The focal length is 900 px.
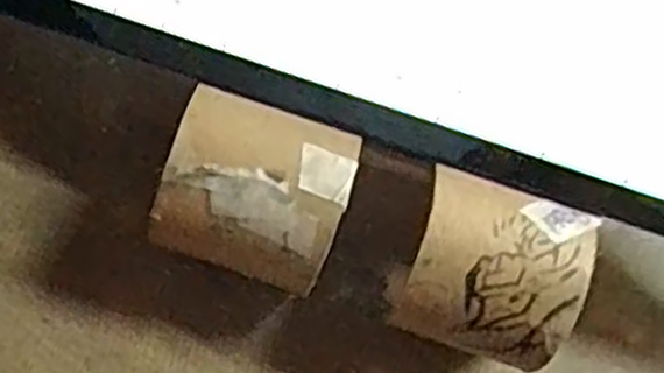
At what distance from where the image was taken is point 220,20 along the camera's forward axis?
21.0 cm

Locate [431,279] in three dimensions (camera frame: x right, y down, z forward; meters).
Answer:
(0.023, 0.021, 0.209)

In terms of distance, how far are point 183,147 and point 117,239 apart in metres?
0.050

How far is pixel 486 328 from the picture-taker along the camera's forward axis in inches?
8.39

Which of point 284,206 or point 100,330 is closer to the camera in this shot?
point 284,206

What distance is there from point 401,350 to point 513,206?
0.181 ft

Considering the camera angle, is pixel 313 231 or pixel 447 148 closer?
pixel 313 231

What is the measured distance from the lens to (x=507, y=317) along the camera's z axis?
8.30 inches

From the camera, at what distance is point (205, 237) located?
0.690ft

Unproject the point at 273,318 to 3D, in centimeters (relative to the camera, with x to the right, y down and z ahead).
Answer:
(-1.6, 3.6, 24.3)

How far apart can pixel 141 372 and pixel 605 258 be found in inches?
5.16

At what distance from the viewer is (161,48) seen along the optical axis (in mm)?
222

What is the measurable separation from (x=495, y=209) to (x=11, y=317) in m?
0.129

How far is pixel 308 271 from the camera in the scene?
0.212 metres

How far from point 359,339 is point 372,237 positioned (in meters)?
0.028

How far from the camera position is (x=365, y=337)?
0.803ft

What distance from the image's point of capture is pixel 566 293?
210 millimetres

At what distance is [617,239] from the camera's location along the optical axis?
0.259 metres

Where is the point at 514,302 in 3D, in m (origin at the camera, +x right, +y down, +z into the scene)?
(0.041, 0.026, 0.210)

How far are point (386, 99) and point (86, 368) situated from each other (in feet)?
0.348

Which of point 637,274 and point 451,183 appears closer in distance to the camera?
point 451,183
